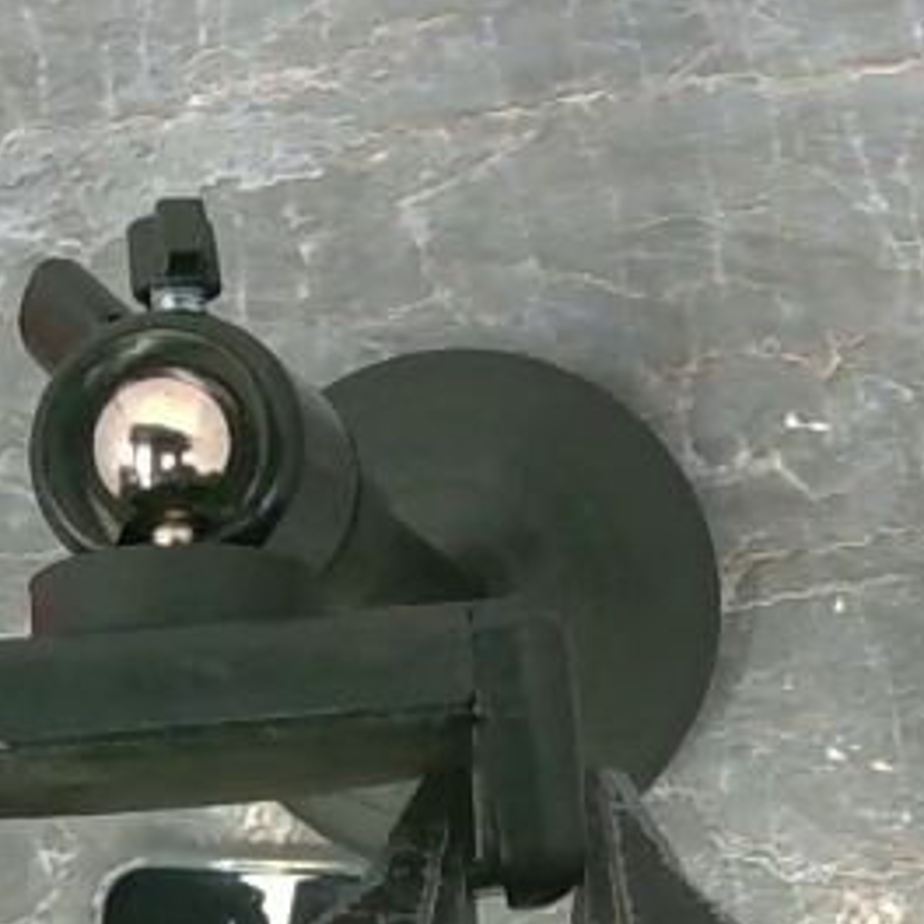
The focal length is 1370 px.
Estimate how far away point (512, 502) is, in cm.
29.1
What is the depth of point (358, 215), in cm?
32.2
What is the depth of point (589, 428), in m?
0.29
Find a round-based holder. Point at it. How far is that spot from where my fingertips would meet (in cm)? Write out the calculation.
Where the fingertips would meet: pixel (533, 799), depth ≈ 14.9 cm
Round-based holder: pixel (512, 463), depth ≈ 29.3 cm
Ahead = object depth - fingertip depth = 29.3 - 14.9 = 14.4 cm
Right of the fingertips ≈ -0.6 cm
Down from the fingertips ≈ -5.2 cm
Distance = √(ahead² + right² + down²) = √(14.4² + (-0.6)² + (-5.2)²) = 15.3 cm
